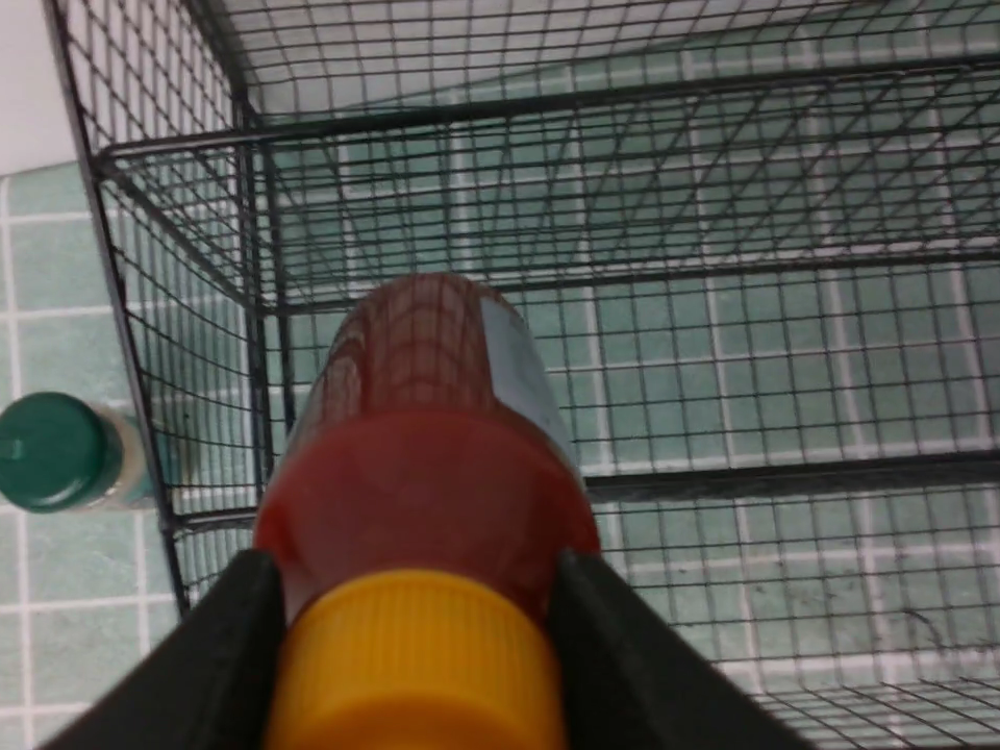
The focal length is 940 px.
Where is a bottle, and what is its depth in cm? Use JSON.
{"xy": [422, 511], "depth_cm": 10.5}
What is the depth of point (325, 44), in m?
0.34
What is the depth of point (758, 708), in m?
0.08
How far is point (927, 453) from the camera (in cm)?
36.7
